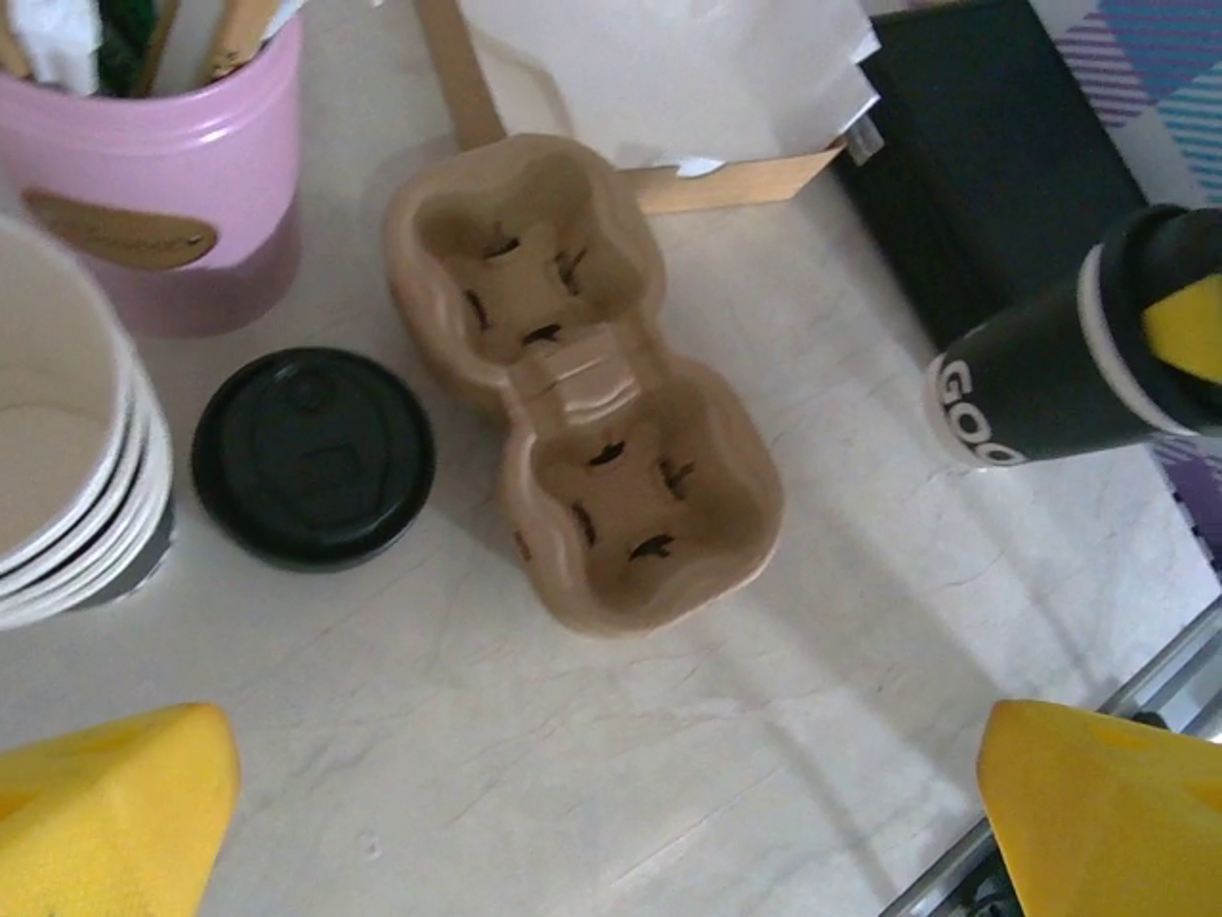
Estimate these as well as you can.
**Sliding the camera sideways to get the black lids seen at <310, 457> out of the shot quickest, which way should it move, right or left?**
right

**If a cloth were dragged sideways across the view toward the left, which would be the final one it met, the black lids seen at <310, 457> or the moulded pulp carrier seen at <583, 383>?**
the black lids

